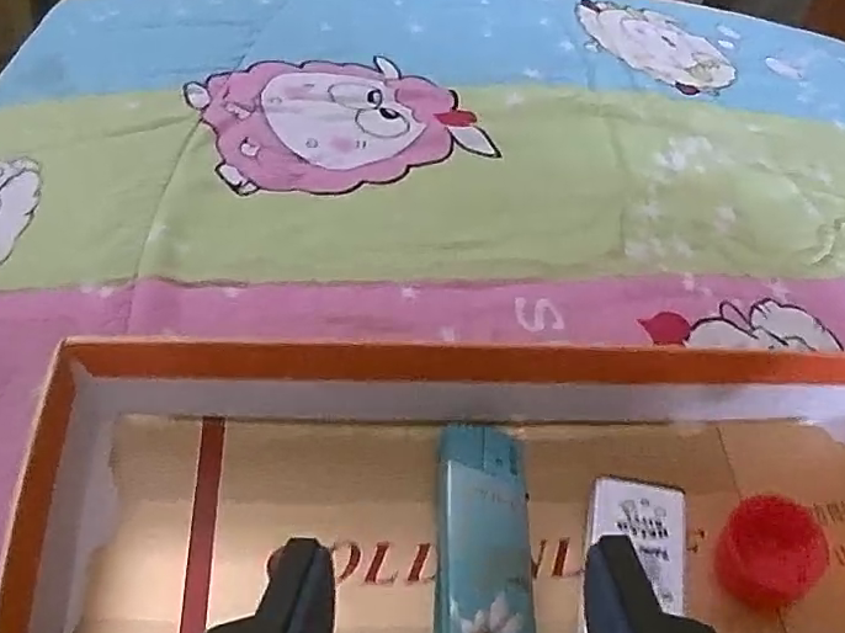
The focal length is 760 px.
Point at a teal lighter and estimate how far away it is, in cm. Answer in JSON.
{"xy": [488, 585], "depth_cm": 16.7}
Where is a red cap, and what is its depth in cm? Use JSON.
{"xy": [774, 553], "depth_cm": 18.3}
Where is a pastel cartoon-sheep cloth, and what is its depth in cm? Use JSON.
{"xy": [423, 190], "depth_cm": 28.0}
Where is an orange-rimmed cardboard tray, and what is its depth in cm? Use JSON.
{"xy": [520, 357], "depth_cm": 19.3}
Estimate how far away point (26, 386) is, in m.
0.20
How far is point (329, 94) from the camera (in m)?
0.32
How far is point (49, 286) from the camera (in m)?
0.23
